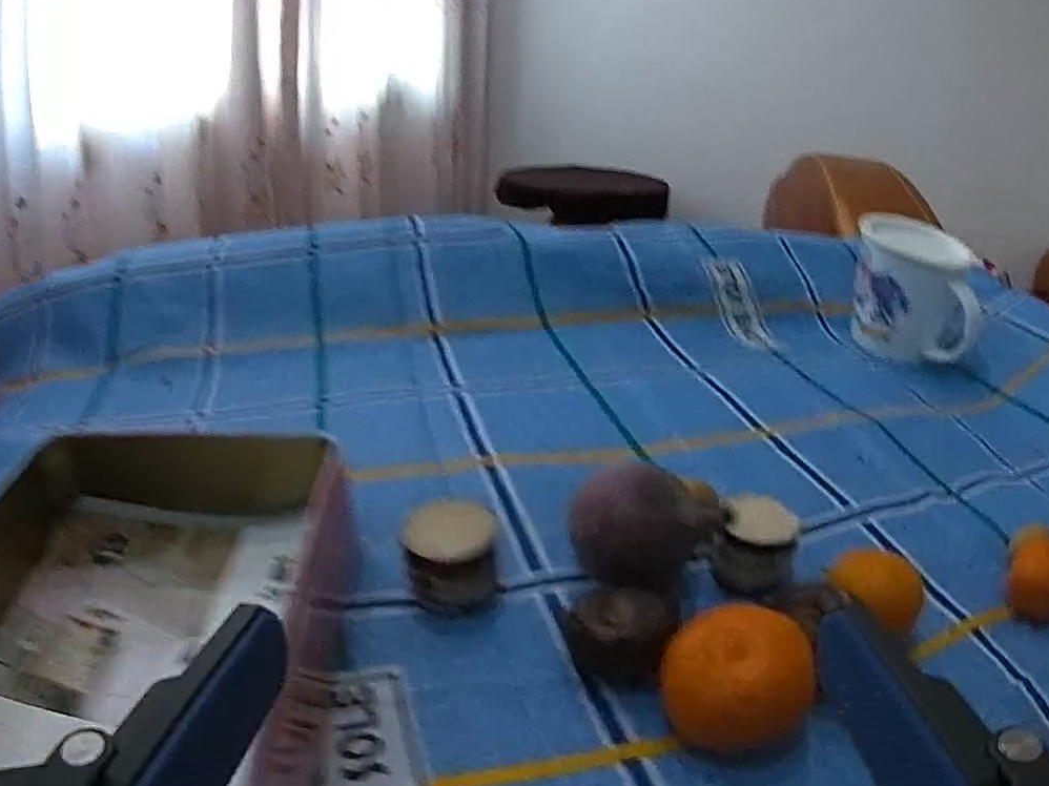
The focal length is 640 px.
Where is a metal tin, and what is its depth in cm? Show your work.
Pixel: (448, 540)
Endpoints: (447, 499), (450, 612)
Apparent size = √((450 − 447)² + (612 − 499)²) = 113 px
True size ≈ 4.1 cm
Depth = focal length × true size / apparent size = 640 × 4.1 / 113 = 23.2 cm
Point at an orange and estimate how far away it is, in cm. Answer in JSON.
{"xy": [739, 668], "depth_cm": 16.5}
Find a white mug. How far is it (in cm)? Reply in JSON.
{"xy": [914, 303], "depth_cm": 41.8}
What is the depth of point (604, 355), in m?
0.416
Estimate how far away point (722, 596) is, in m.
0.237
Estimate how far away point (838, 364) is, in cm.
43.6
